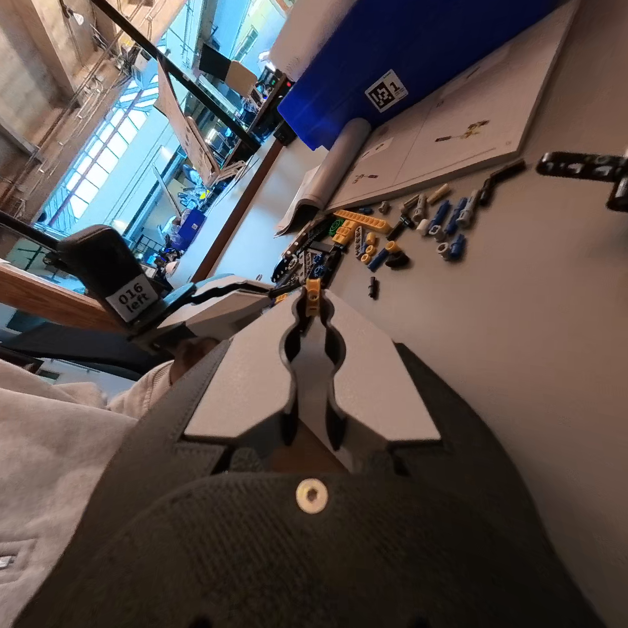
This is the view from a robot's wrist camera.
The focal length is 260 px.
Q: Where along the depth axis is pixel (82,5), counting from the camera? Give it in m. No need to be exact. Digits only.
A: 3.7
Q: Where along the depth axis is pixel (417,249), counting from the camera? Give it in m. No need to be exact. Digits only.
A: 0.2
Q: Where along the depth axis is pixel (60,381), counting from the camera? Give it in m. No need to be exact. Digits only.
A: 3.2
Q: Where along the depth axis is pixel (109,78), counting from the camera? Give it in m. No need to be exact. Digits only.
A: 4.6
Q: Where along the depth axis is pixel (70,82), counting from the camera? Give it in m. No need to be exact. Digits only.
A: 4.0
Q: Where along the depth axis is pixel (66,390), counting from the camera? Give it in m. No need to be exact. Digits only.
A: 0.3
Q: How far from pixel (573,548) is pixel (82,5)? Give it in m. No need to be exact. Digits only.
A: 6.7
